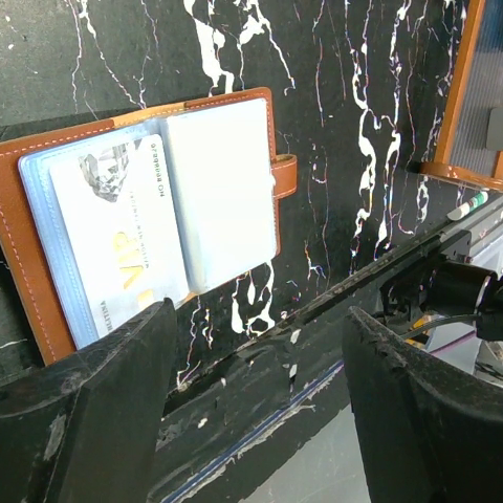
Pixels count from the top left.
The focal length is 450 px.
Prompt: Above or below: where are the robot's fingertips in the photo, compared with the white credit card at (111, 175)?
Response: below

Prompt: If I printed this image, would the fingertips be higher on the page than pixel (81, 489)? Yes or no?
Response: yes

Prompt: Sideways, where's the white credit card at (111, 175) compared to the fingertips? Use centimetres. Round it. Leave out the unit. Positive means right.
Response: -6

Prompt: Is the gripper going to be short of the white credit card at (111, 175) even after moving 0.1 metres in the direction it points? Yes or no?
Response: no

